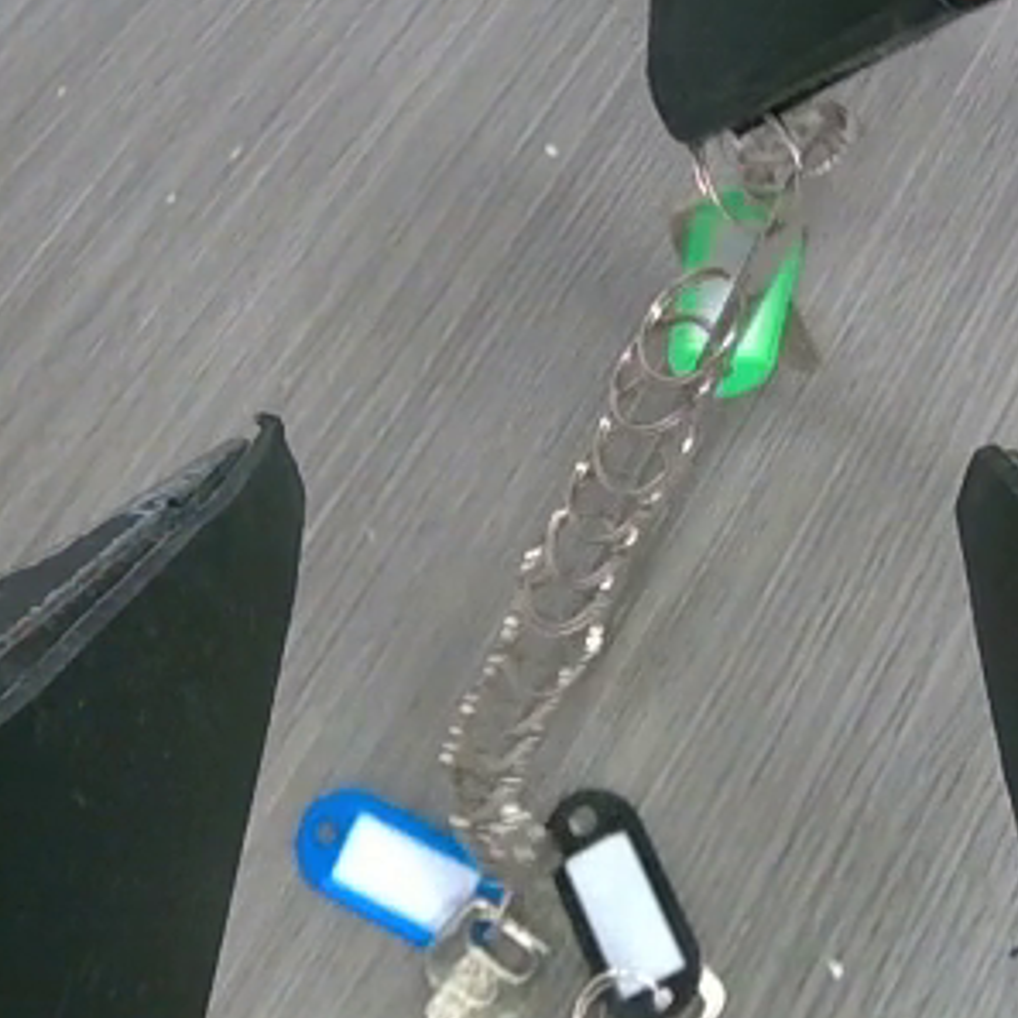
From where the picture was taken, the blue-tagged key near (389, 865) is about twenty-nine centimetres away.
